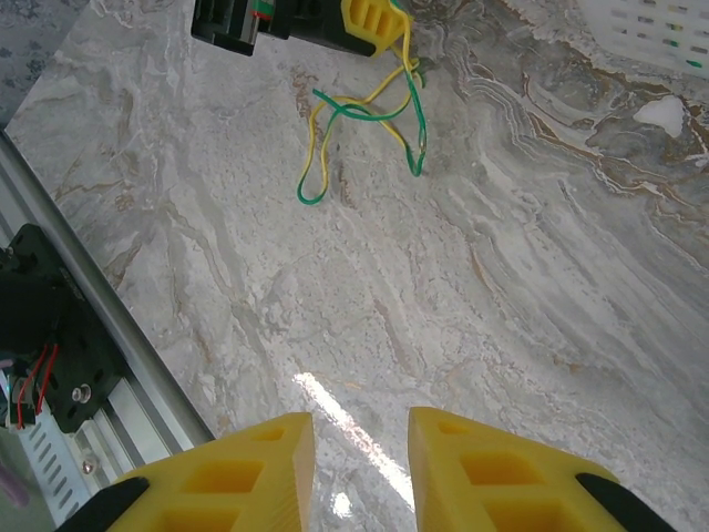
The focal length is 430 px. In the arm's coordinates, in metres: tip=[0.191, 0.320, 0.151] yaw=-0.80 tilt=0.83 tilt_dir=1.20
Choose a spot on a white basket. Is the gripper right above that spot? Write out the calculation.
White basket: at (658, 32)
Going straight down, the gripper lands at: (475, 411)
Error right in the picture ≈ 0.108 m
Error up in the picture ≈ 0.177 m
Picture right, in the arm's axes = (cos(yaw), sin(yaw)) = (cos(-0.80), sin(-0.80)) = (0.697, -0.717)
Picture up, in the arm's axes = (-sin(yaw), cos(yaw)) = (0.717, 0.697)
Move = error right × picture right + error up × picture up = 0.108 × (0.697, -0.717) + 0.177 × (0.717, 0.697) = (0.202, 0.046) m
New position = tip + move = (0.191, 0.320) + (0.202, 0.046) = (0.393, 0.366) m
Length of the move = √(0.202² + 0.046²) = 0.207 m
Lined up (within 0.02 m)? 0.207 ≥ 0.02, so no
